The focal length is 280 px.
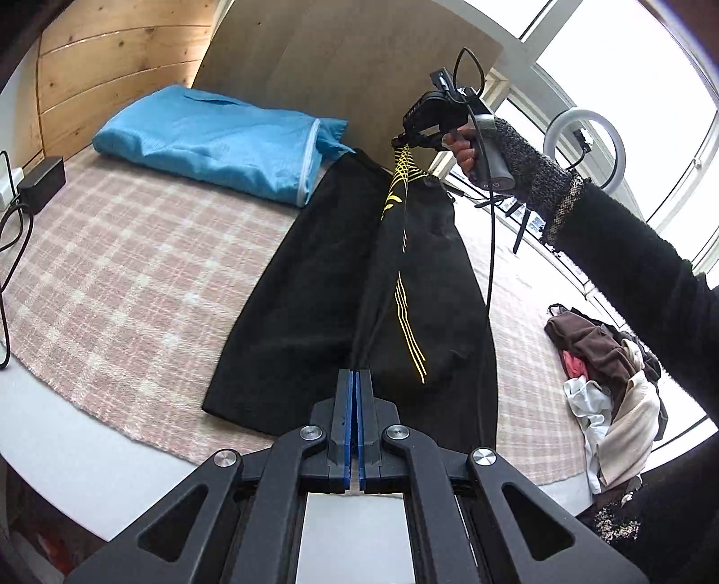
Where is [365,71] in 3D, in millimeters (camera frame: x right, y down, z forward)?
(18, -421, 366)

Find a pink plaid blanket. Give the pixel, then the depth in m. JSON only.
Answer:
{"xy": [135, 270], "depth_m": 0.176}

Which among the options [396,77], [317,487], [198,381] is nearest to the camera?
[317,487]

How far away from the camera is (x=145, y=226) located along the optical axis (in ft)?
0.659

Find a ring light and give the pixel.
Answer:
(579, 139)

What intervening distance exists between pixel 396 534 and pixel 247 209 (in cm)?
34.0

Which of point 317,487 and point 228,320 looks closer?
point 317,487

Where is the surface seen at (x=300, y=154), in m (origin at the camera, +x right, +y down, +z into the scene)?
(-0.070, -0.194, 0.314)

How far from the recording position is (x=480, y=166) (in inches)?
10.12

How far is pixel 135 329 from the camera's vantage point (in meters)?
0.156

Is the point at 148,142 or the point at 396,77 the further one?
the point at 396,77

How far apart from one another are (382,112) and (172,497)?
56.4 cm

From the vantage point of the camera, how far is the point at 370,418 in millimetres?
84

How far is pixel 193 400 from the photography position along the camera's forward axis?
15.2cm

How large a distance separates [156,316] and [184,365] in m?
0.046

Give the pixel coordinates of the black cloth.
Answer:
[307,286]

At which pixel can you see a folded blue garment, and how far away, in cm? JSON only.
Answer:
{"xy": [216, 139], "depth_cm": 26.3}

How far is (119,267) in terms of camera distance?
169 mm

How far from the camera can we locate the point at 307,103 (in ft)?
1.321

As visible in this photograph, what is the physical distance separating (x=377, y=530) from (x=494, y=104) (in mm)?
751

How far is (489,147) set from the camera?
246 mm
